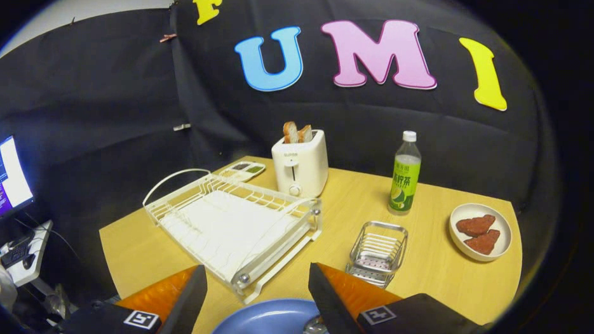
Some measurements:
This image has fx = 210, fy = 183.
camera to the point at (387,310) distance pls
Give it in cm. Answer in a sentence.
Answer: Measured from the camera, the point at (387,310) is 6.3 centimeters away.
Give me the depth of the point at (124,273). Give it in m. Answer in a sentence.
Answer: The camera is separated from the point at (124,273) by 0.300 meters.
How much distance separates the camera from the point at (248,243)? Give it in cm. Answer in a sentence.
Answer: In camera coordinates, the point at (248,243) has a depth of 40.4 centimeters.
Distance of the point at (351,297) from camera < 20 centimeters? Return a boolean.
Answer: True
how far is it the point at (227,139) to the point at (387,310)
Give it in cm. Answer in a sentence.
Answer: Between the point at (227,139) and the point at (387,310), the distance is 105.9 centimeters.
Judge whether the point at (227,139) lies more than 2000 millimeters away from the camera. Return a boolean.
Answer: False
